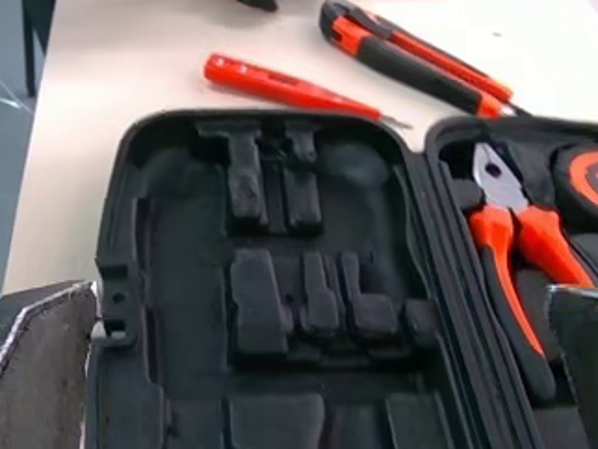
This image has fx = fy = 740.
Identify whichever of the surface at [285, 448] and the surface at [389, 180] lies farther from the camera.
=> surface at [389, 180]
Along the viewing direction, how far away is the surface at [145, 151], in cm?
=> 35.5
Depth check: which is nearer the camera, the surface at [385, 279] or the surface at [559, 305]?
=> surface at [559, 305]
